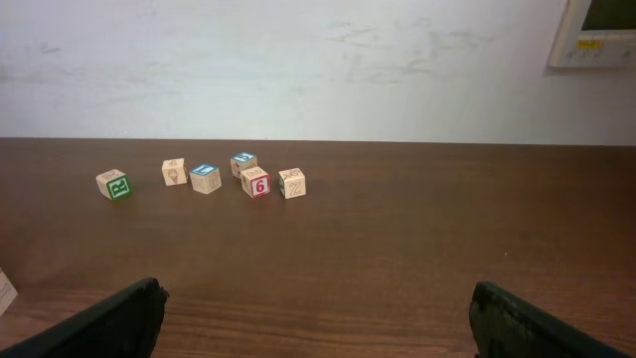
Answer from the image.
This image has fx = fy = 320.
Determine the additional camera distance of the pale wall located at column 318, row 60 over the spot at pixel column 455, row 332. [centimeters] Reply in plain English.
29.1 cm.
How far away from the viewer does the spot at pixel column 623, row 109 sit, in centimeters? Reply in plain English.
It's roughly 56.9 cm from the lens.
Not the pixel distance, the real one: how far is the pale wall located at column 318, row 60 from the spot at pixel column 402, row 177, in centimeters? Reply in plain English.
I'd say 24.8 cm.
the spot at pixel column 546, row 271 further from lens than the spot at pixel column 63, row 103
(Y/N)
N
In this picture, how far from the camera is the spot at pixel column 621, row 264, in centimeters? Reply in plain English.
Its depth is about 33.4 cm.
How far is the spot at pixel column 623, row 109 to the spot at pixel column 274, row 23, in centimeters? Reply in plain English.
Somewhere around 63.2 cm.
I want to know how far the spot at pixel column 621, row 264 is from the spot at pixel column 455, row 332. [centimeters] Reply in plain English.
Roughly 21.7 cm in a straight line.
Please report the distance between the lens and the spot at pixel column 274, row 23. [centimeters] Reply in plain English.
Close to 53.3 cm.
